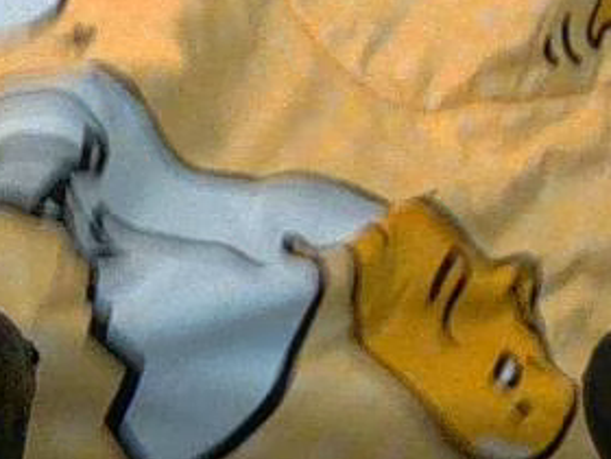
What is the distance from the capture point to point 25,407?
99 millimetres

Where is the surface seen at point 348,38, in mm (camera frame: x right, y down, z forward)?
(19, -88, 421)

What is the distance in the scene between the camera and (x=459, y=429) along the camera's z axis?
0.34m

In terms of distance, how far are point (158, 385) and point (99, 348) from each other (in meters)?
0.03

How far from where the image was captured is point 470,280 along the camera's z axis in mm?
359

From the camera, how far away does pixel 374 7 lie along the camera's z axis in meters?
0.43

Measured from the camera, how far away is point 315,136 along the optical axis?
38.5 cm

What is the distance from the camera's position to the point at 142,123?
1.053 feet

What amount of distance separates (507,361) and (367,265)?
0.238ft

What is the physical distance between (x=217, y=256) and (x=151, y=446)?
0.07 meters

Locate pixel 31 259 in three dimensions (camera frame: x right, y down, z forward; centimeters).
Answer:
(-8.0, 0.9, 25.5)

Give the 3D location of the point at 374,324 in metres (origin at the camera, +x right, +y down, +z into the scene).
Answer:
(0.025, 0.036, 0.330)

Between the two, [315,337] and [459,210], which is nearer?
[315,337]

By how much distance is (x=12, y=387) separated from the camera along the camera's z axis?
0.09 metres

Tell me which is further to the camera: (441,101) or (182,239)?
(441,101)

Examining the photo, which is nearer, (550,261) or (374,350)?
(374,350)

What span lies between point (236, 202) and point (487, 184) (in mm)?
119

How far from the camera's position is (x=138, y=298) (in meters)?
0.28

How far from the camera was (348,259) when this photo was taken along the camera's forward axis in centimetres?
32.4

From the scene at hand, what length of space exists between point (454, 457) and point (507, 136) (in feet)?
0.49

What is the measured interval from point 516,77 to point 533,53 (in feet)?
0.05
